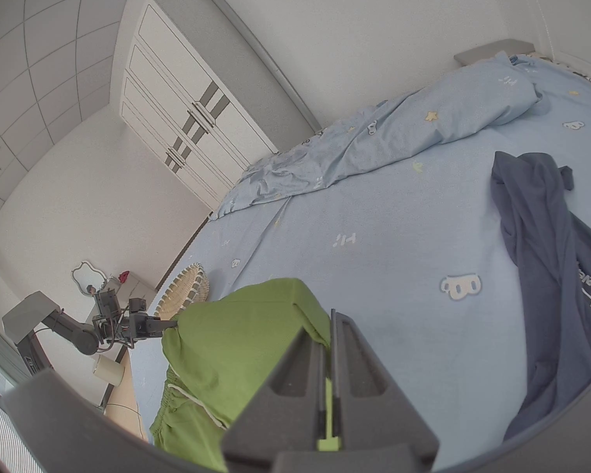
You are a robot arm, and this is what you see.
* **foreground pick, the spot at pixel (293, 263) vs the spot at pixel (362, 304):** spot at pixel (362, 304)
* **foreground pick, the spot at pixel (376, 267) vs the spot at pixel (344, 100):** spot at pixel (376, 267)
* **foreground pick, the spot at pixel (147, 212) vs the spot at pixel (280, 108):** spot at pixel (280, 108)
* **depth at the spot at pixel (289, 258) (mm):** 473
